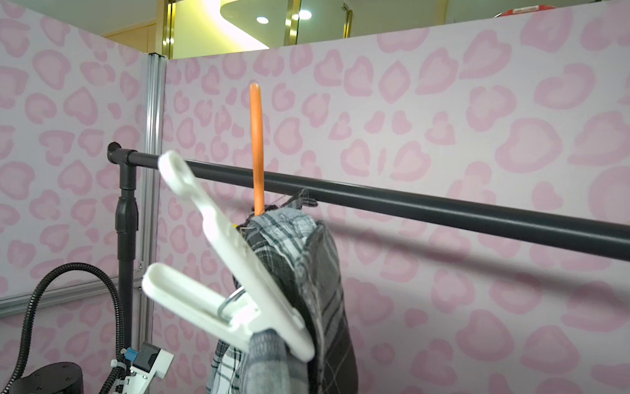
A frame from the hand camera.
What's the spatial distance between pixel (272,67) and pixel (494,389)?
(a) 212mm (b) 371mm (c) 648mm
(c)
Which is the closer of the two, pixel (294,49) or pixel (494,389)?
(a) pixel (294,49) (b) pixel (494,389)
(b)
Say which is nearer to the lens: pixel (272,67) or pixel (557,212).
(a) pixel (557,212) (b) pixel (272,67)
(a)
